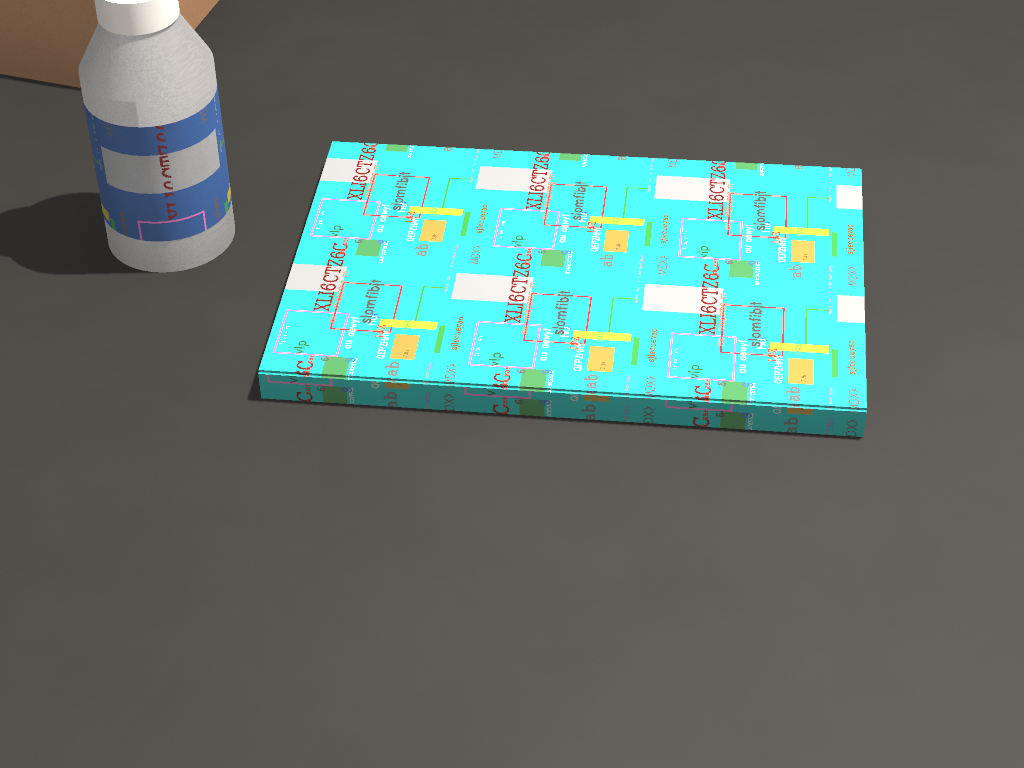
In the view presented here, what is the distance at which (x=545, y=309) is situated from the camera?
767 mm

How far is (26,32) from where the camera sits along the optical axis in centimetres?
90.0

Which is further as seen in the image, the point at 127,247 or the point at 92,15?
the point at 92,15

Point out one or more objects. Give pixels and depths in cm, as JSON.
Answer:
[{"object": "bottle", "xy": [156, 137], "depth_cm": 76.9}]

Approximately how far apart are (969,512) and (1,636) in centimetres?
32.2

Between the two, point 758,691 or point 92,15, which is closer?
point 758,691

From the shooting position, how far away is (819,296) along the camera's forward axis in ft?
2.53

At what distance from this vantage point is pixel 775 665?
0.65 metres

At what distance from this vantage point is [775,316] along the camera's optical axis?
76.2 centimetres

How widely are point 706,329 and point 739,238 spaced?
58 millimetres

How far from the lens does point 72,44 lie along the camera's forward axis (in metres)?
0.90

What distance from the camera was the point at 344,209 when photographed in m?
0.82

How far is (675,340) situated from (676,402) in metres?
0.03

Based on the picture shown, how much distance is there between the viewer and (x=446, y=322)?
2.500 feet

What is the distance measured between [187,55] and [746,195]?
0.22m

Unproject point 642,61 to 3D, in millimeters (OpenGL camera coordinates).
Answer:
(58, 143, -921)

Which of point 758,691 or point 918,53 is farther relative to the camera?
point 918,53

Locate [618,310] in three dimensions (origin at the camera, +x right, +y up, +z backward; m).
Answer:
(0.039, 0.027, -0.766)
